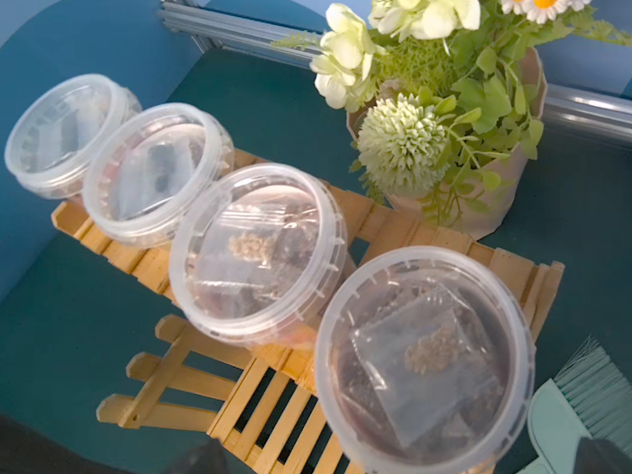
> What's the 3D distance the spot at pixel (408,135) to the seed container located at (425,364)?
6.3 in
> What's the 3D distance the spot at pixel (136,311) to the spot at pixel (172,169)?
19.1 in
> What's the 3D distance the spot at pixel (500,406) to the spot at pixel (289,323)?
3.0 in
> What's the 3D distance the spot at pixel (495,403) to the spot at pixel (574,194)?
18.1 in
> depth of the seed container located at (425,364)
4.8 in
